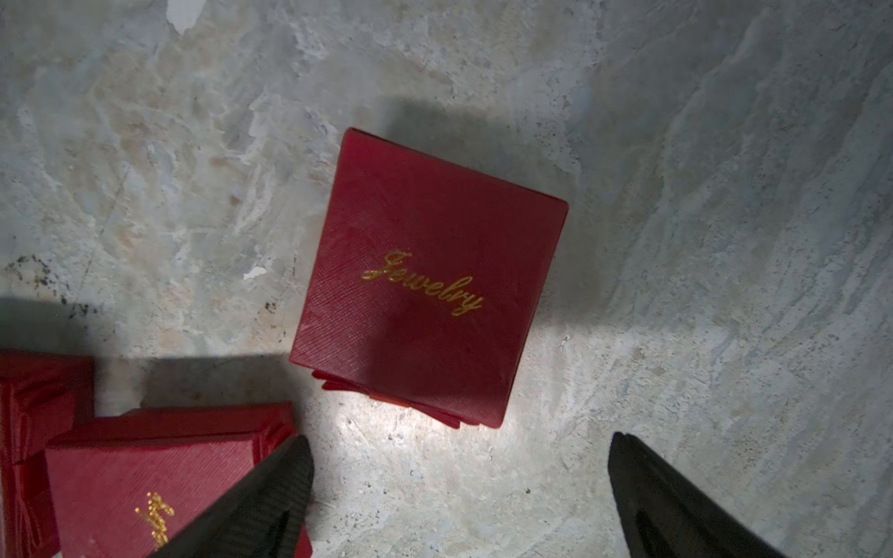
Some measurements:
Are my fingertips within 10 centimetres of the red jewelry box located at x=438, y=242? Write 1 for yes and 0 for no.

1

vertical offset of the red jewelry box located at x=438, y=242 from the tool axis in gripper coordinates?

up by 4.8 centimetres

